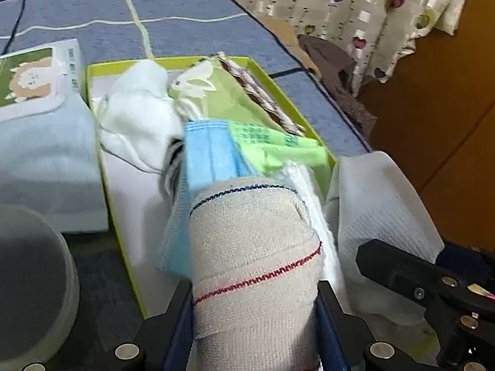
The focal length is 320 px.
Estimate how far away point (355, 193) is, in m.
0.153
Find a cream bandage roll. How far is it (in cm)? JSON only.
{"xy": [257, 252], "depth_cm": 10.1}
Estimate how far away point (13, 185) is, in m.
0.125
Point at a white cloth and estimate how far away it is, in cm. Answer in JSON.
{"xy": [138, 117], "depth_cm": 18.2}
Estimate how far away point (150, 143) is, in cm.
18.6
